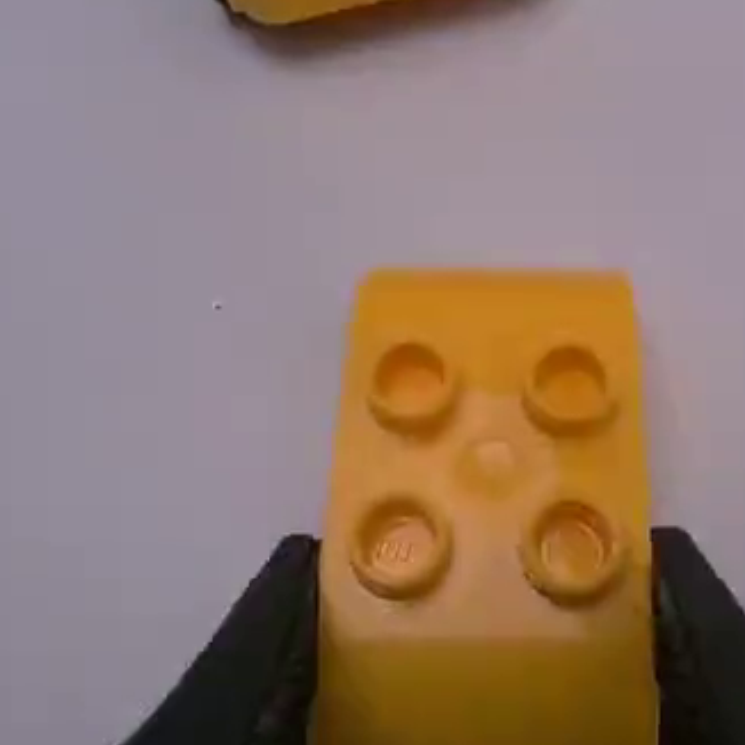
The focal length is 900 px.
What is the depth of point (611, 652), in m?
0.08
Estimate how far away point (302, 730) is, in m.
0.08
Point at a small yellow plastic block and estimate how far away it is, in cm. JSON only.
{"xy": [483, 563], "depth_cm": 8.7}
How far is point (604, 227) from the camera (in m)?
0.13
